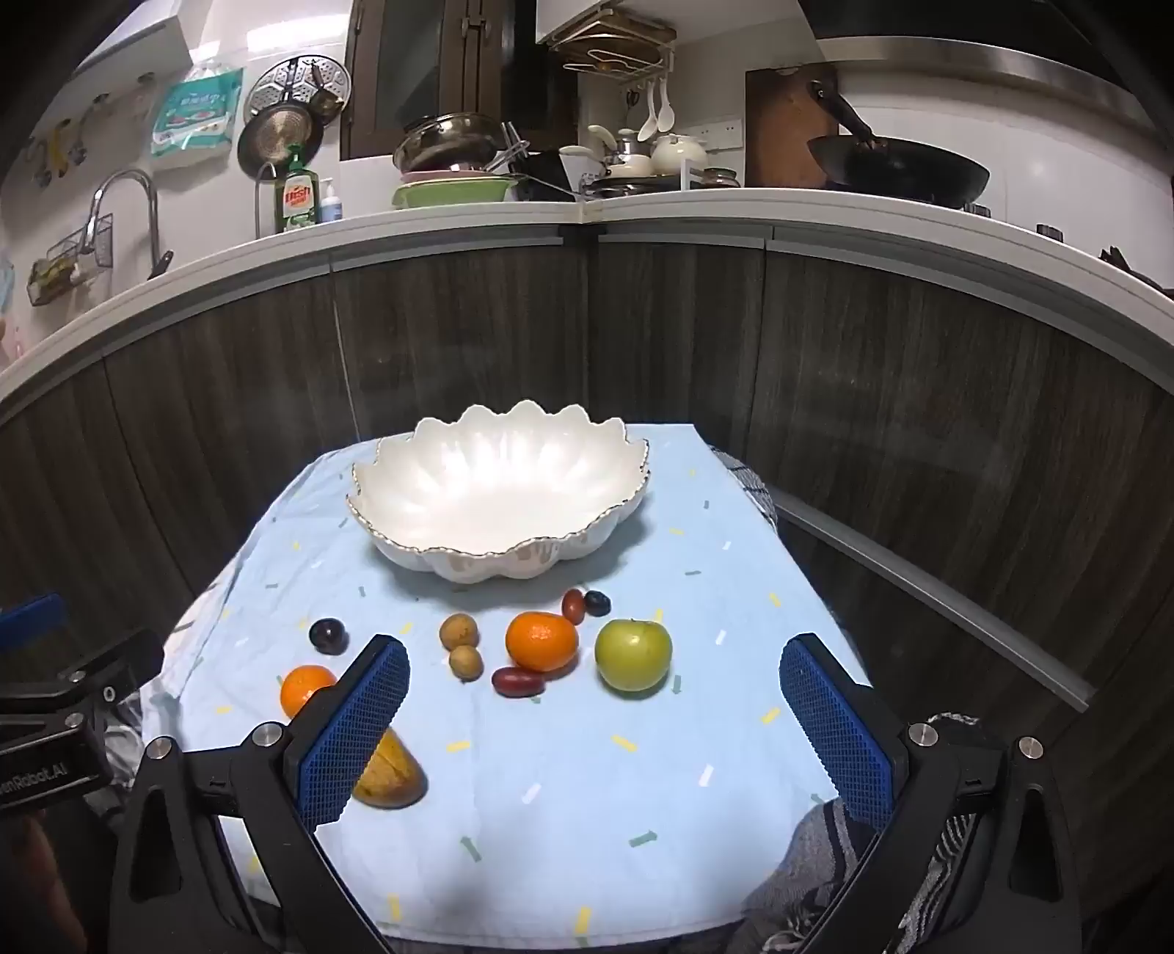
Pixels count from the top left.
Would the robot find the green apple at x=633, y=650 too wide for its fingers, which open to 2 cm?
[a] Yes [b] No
a
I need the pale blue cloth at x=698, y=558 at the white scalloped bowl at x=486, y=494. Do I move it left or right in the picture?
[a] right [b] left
b
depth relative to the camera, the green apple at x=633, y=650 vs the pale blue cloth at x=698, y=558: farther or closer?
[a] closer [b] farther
a
